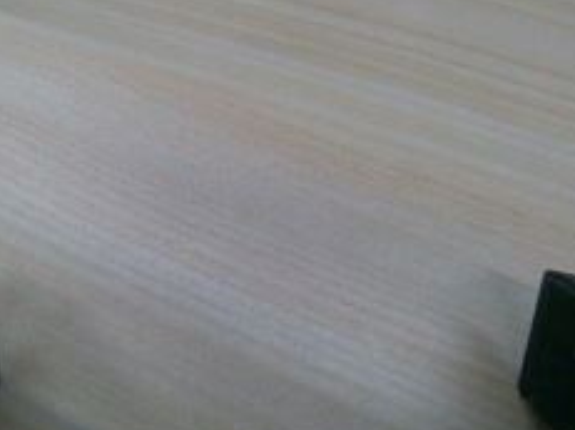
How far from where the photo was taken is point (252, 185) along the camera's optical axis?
11.8 centimetres

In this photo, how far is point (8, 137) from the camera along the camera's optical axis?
0.115m

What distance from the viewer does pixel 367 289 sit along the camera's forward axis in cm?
11.0

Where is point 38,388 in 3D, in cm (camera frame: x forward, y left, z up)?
(9.1, 4.5, -3.2)

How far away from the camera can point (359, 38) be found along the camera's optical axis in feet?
0.471

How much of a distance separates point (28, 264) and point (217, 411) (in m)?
0.048

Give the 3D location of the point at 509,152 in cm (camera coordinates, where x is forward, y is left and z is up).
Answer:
(13.2, -4.9, 1.4)

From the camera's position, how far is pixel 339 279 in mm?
110

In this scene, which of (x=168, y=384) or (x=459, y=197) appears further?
(x=459, y=197)

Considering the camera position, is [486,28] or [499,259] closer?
[499,259]

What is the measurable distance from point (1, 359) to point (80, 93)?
2.54 inches

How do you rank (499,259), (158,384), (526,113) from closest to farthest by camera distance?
(158,384) < (499,259) < (526,113)

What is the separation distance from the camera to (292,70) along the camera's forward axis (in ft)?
0.445

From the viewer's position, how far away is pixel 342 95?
0.134 meters

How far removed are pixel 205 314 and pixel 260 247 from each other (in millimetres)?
18

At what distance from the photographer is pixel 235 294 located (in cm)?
10.6

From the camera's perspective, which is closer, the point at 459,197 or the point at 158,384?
the point at 158,384

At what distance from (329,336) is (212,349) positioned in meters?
0.022

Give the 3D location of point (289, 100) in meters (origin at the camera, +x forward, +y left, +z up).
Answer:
(0.131, 0.000, 0.027)

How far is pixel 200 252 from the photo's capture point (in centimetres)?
10.9

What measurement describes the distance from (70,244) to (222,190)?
3.4 cm

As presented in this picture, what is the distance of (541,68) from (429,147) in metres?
0.040

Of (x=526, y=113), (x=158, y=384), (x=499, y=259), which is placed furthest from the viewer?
(x=526, y=113)
